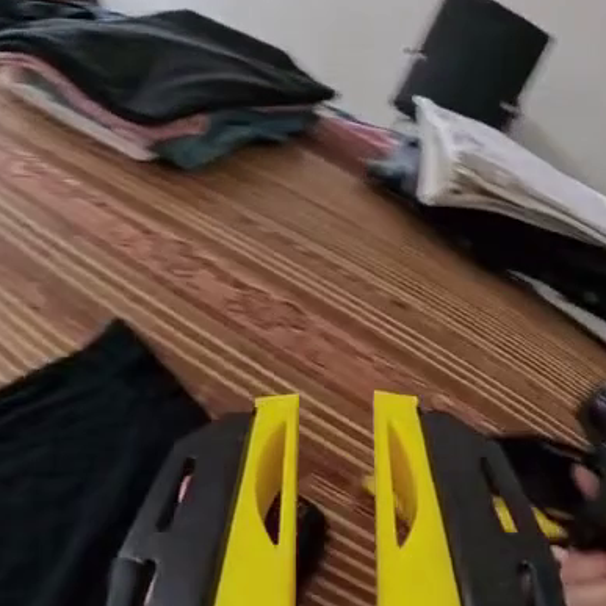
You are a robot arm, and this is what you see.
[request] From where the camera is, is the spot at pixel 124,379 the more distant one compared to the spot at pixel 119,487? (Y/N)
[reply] Y
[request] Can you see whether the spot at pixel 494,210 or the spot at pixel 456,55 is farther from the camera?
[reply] The spot at pixel 456,55
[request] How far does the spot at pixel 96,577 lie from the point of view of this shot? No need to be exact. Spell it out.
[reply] Twenty-three centimetres
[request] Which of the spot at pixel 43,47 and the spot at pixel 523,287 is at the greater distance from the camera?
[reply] The spot at pixel 523,287
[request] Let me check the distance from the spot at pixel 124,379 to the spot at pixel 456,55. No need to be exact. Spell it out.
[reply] Two hundred thirty-four centimetres
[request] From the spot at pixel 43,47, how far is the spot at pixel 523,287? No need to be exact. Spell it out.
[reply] Eighty-one centimetres
